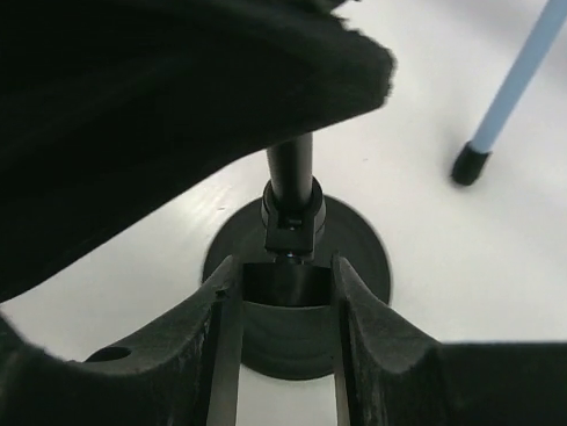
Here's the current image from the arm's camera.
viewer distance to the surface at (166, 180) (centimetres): 7.7
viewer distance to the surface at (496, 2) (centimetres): 35.4
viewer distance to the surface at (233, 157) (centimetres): 8.0
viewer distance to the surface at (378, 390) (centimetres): 4.4
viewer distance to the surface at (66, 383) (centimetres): 4.0
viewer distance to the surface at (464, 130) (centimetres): 31.6
